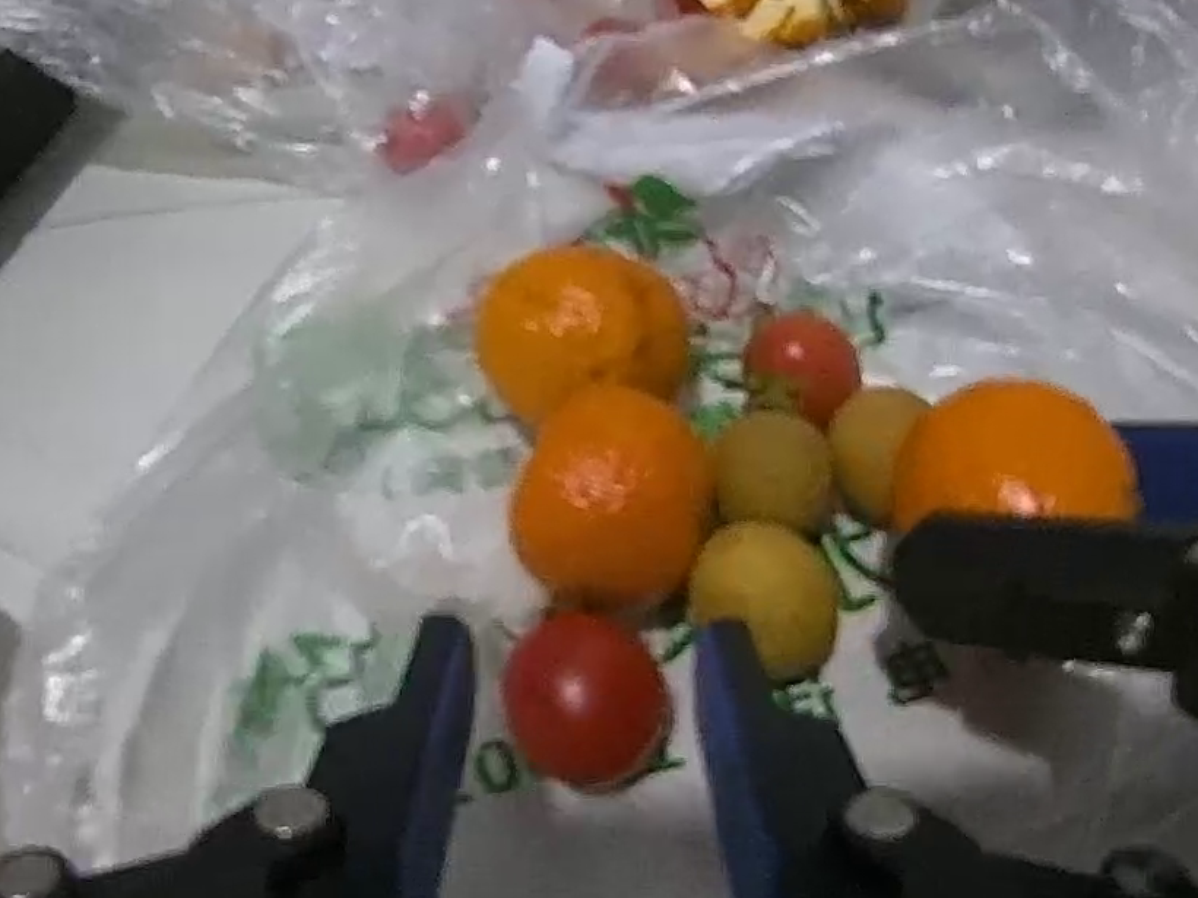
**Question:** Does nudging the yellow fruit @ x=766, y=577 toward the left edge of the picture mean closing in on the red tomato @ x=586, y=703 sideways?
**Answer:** Yes

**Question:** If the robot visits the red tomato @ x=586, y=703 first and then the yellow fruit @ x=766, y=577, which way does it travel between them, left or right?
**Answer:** Right

